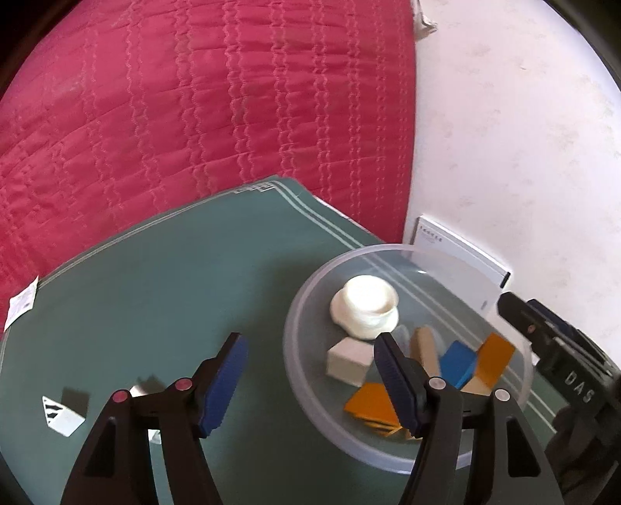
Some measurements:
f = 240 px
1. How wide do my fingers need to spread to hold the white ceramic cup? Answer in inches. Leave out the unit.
2.3
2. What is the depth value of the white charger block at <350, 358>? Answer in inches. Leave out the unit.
6.1
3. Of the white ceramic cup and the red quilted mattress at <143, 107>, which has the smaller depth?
white ceramic cup
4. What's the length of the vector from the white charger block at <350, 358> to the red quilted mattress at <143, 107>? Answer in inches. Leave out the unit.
20.2
